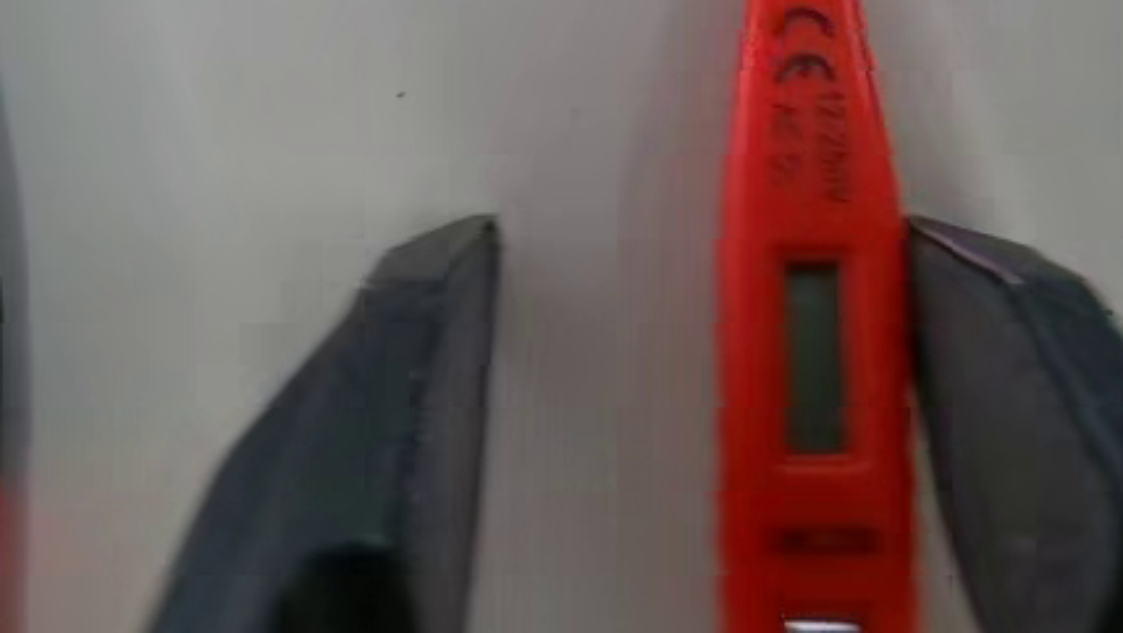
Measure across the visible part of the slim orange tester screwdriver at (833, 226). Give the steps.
Physical size ~ 1.6 cm
Endpoints: (721, 227), (900, 226)
Apparent size = sqrt((900 - 721)**2 + (227 - 226)**2) = 179 px
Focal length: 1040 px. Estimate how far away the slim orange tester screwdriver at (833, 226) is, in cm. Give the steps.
Distance from the camera = focal length * physical size / apparent size = 1040 * 1.6 / 179 = 9.3 cm
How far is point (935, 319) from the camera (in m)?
0.089
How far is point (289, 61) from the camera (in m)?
0.109
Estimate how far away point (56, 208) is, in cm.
10.7
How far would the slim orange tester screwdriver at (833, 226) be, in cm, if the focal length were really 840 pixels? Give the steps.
Distance from the camera = focal length * physical size / apparent size = 840 * 1.6 / 179 = 7.5 cm
